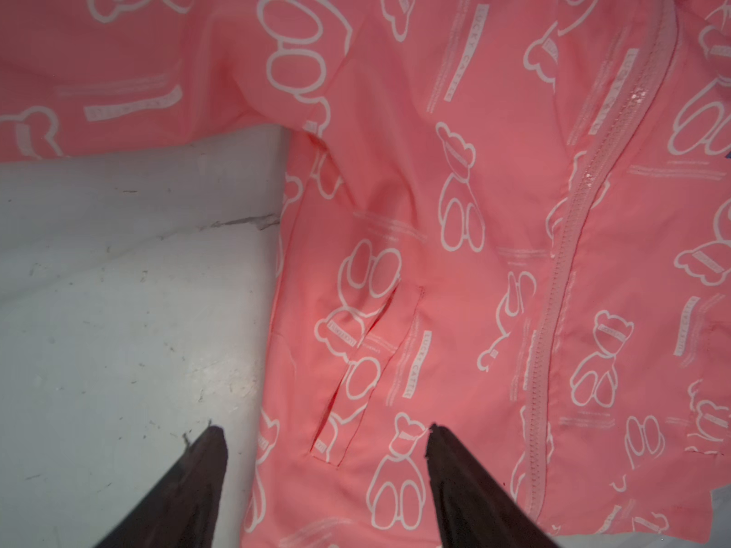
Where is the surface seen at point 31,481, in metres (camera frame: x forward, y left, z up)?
(0.144, 0.176, -0.103)

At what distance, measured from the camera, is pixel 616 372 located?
0.25 meters

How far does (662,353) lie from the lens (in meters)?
0.27

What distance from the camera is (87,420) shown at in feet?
0.49

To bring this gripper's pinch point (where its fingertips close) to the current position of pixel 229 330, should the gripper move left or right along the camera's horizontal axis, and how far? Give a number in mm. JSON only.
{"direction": "left", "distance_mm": 68}

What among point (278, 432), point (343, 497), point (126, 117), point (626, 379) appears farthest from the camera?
point (626, 379)

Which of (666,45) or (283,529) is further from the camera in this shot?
(666,45)

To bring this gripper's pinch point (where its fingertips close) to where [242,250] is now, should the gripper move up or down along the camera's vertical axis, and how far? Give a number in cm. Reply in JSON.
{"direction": "up", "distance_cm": 6.2}

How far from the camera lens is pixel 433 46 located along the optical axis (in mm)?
157

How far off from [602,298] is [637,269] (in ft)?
0.11

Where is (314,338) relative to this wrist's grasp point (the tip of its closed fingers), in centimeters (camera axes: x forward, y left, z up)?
(7.5, 2.0, 1.5)

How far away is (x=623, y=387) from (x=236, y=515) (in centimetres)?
29.1

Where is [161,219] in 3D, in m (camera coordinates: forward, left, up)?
(0.148, 0.106, 0.026)

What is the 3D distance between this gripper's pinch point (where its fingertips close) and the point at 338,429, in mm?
89

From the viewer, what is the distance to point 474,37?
16.3 cm

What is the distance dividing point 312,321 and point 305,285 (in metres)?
0.02

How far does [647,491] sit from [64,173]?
45.9 cm

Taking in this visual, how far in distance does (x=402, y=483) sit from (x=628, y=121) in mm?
244

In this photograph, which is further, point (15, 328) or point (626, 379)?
point (626, 379)

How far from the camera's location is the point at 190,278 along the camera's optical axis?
6.15 inches

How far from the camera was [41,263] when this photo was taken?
13.3cm

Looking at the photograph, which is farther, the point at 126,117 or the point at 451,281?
the point at 451,281

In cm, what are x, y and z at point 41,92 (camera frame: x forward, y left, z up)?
(11.4, 13.7, 7.2)

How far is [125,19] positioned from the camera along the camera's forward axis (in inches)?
4.74

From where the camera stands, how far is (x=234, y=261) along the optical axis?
0.532ft

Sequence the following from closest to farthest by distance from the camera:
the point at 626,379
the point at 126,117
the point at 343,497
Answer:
the point at 126,117, the point at 343,497, the point at 626,379

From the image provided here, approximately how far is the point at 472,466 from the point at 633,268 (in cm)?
23.4
